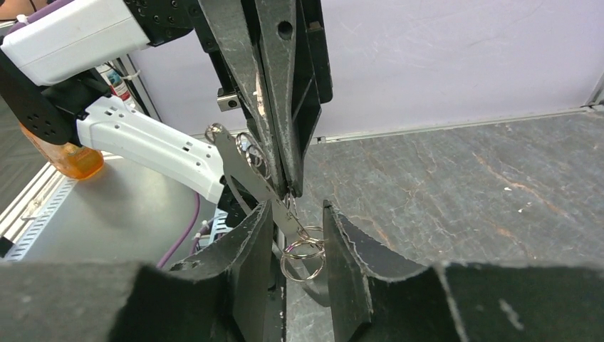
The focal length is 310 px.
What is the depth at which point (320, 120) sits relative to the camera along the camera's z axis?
73.6 cm

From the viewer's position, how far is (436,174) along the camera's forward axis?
56.3 centimetres

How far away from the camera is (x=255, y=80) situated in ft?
0.50

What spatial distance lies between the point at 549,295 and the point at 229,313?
0.172 feet

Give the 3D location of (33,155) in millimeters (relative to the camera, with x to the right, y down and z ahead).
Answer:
(-1948, -119, 2228)

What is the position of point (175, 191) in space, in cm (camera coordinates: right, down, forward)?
(-24.9, 3.8, 61.3)

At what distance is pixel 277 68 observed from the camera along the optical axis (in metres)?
0.15

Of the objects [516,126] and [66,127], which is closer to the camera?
[66,127]

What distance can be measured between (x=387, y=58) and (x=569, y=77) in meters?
0.41

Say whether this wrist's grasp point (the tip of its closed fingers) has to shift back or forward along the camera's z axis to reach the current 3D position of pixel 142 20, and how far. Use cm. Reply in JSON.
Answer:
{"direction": "forward", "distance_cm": 10.8}

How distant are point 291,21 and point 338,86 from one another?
21.53 inches

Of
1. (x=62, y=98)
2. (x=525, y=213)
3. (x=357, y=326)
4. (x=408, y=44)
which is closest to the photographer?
(x=357, y=326)

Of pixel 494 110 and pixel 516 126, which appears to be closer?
pixel 516 126

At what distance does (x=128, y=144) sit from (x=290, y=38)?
31.8cm

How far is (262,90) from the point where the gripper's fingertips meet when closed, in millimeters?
59

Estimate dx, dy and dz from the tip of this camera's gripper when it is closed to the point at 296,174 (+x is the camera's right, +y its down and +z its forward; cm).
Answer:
(0.0, -1.6, 0.4)

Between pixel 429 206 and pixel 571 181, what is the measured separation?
0.24 m

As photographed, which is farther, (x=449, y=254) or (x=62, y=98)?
(x=449, y=254)

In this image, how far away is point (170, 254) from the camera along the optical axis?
0.50 m

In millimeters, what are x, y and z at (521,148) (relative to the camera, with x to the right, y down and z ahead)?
(422, -45, 584)

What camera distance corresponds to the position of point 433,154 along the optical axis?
0.60 meters

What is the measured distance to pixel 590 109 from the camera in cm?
64.4

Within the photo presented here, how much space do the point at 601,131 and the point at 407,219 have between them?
17.59 inches

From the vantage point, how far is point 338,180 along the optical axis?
23.00 inches

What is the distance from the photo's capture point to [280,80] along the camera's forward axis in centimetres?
15.0

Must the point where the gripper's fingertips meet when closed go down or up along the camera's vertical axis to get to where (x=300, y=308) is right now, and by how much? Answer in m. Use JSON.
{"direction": "down", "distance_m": 0.168}

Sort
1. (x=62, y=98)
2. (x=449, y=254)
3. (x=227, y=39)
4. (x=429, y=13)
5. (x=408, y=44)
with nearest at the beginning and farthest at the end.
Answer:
(x=227, y=39)
(x=62, y=98)
(x=449, y=254)
(x=429, y=13)
(x=408, y=44)
